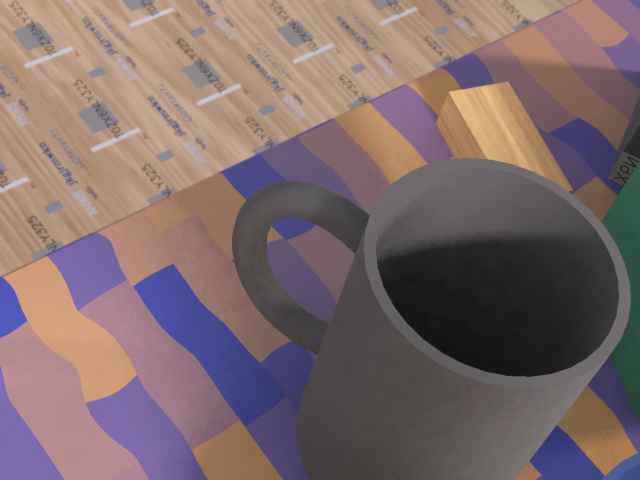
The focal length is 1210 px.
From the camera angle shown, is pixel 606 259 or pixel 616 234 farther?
pixel 616 234

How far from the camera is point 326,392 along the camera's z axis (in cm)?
32.7

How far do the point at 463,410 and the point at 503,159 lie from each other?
0.154 m

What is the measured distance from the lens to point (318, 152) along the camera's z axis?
1.411ft

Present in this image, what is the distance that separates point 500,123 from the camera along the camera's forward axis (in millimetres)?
431

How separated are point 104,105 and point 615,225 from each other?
49.98 inches

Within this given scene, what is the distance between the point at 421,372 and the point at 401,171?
16.1 centimetres

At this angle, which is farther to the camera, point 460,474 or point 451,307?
point 451,307

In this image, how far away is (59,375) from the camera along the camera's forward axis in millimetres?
360

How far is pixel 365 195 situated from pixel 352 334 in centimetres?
12.8

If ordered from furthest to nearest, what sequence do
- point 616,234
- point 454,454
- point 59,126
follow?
point 59,126 > point 616,234 > point 454,454

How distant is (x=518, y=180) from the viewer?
315 mm

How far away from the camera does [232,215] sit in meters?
0.407

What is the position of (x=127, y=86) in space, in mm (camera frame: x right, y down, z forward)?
(-258, -205, 1616)

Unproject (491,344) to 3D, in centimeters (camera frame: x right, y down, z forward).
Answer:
(5.2, 3.2, 36.7)

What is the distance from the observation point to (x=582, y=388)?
0.296m

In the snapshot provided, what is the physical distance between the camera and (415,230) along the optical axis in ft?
1.084

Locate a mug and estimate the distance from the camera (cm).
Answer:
(465, 293), 35.8 cm
